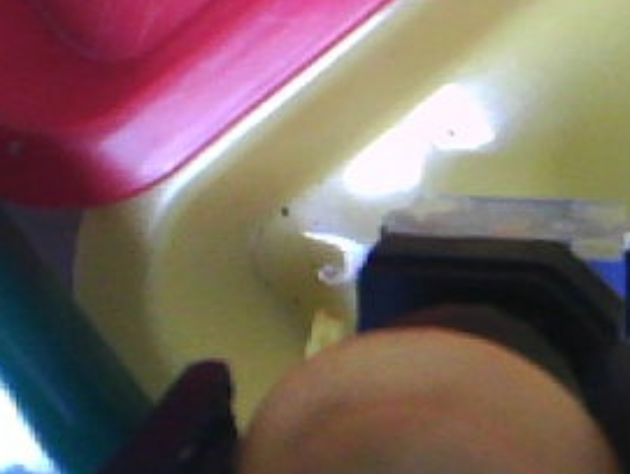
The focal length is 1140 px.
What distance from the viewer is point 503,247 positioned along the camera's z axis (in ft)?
0.407

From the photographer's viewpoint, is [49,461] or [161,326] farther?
[161,326]

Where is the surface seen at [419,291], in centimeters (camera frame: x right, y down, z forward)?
(1.1, 0.6, 12.6)

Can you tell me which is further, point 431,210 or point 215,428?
point 431,210

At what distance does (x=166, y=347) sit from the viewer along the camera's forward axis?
0.647 feet

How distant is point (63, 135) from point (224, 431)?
0.343 ft

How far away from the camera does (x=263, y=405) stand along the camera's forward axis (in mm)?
105

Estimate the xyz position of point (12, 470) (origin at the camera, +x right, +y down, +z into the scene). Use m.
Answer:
(-0.041, 0.031, 0.164)

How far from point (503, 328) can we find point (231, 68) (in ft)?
0.293

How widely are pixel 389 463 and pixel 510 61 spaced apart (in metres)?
0.126

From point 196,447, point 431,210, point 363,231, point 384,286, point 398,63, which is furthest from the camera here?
point 363,231

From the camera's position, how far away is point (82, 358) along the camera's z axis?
0.553 ft

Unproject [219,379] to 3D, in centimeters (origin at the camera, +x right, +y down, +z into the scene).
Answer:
(-0.9, 1.3, 11.1)

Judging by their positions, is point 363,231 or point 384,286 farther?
point 363,231

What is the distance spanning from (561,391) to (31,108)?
0.424 ft

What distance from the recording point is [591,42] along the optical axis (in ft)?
0.674

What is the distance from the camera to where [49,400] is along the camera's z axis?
0.538 feet

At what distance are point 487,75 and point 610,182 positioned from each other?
0.030m

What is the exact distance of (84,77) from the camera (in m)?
0.215

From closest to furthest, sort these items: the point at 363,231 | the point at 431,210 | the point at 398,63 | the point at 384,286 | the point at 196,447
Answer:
1. the point at 196,447
2. the point at 384,286
3. the point at 431,210
4. the point at 398,63
5. the point at 363,231

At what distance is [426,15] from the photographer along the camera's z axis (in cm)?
18.5

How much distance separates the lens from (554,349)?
0.403ft

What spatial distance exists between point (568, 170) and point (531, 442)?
0.122 metres
